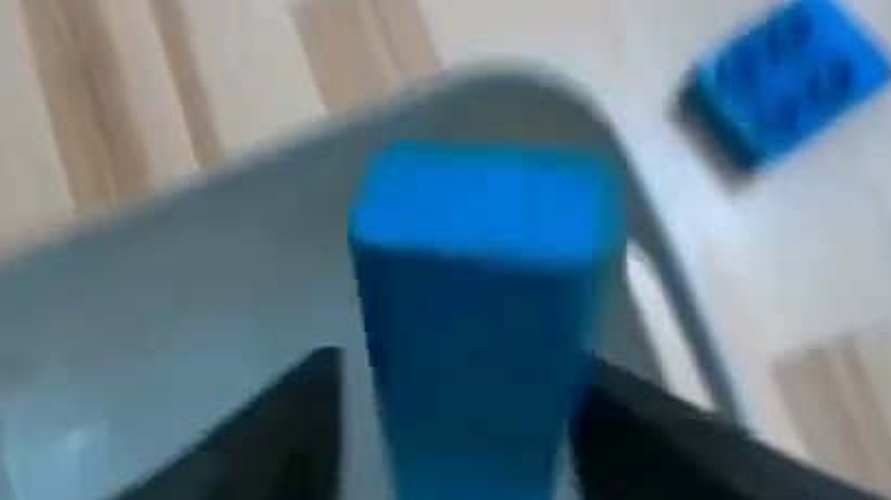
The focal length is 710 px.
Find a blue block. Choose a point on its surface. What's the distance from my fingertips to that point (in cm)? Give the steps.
Where the fingertips would meet: pixel (467, 378), depth ≈ 10.9 cm
Blue block: pixel (485, 234), depth ≈ 6.8 cm
Ahead = object depth - fingertip depth = 6.8 - 10.9 = -4.1 cm
Right of the fingertips ≈ -0.2 cm
Down from the fingertips ≈ -2.1 cm
Total distance = √(ahead² + right² + down²) = √((-4.1)² + (-0.2)² + (-2.1)²) = 4.6 cm
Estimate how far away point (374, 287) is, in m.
0.07
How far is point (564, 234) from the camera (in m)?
0.07
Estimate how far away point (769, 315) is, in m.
0.19
